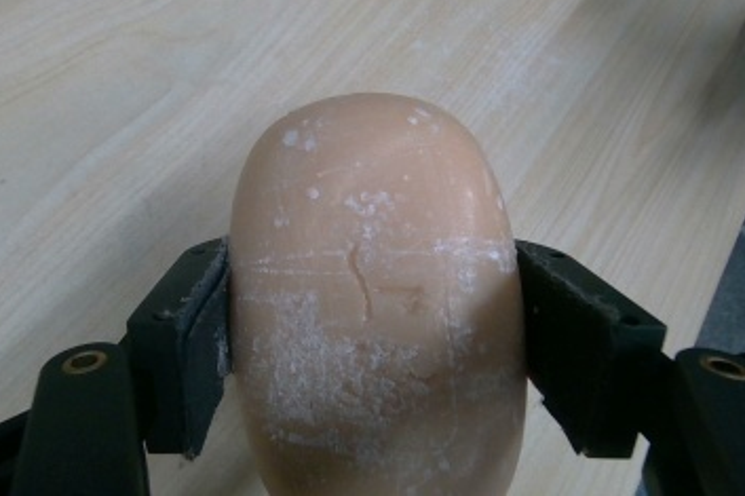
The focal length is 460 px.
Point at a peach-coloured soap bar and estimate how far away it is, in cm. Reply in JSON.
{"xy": [378, 338], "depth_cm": 7.7}
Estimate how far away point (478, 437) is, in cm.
7.7
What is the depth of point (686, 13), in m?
0.262
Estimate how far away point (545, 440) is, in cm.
17.0
